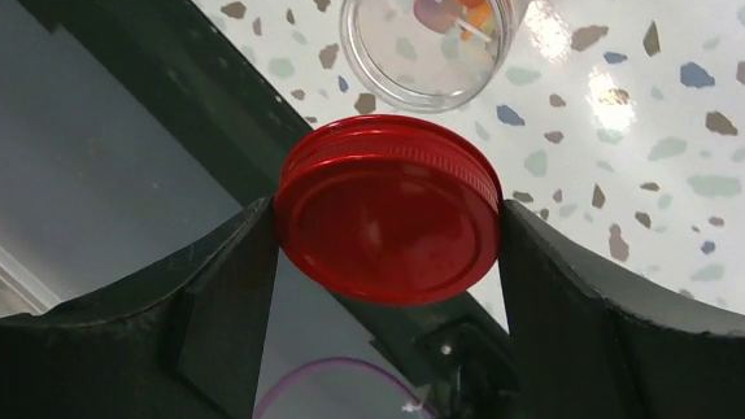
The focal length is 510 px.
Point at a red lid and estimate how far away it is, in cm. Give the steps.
Pixel: (387, 201)
Opposite edges: (274, 203), (497, 215)
Size in the image = sqrt((497 - 274)^2 + (215 - 203)^2) = 223 px
Actual size: about 5.7 cm
Depth = focal length * actual size / size in the image = 510 * 5.7 / 223 = 13.0 cm
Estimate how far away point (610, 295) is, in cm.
7.9
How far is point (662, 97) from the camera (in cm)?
28.1
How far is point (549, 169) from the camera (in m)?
0.327
